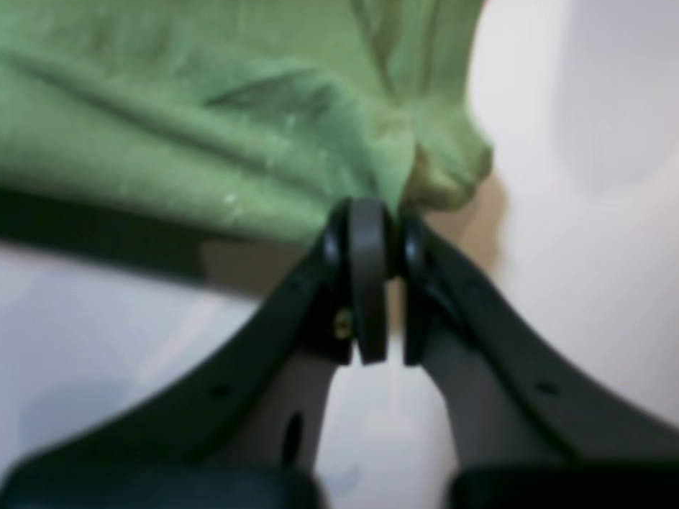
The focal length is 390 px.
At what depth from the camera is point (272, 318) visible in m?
0.077

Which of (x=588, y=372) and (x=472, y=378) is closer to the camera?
(x=472, y=378)

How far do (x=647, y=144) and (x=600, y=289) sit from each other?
7.9cm

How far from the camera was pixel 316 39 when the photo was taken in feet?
0.507

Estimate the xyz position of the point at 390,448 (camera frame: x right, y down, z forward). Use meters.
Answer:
(0.027, 0.100, 0.202)

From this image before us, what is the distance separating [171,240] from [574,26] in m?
0.211

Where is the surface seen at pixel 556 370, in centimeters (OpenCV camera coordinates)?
(3.4, 1.8, 5.8)

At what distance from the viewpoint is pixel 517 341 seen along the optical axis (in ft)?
0.211

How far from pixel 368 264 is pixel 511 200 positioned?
0.128 m

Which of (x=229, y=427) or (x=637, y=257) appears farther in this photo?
(x=637, y=257)

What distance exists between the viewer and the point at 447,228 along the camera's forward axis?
7.35 inches

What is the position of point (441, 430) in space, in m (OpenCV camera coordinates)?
(0.054, 0.093, 0.202)

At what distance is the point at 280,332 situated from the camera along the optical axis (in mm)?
72

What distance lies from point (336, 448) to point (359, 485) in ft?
0.084

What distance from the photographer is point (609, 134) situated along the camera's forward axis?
185 millimetres

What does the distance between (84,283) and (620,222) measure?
0.846 feet

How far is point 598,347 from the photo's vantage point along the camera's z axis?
0.656ft

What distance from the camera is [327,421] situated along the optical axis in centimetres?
19.7

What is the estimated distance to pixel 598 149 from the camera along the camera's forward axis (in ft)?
0.609

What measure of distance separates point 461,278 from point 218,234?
0.119 meters

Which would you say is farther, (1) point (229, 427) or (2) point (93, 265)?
(2) point (93, 265)
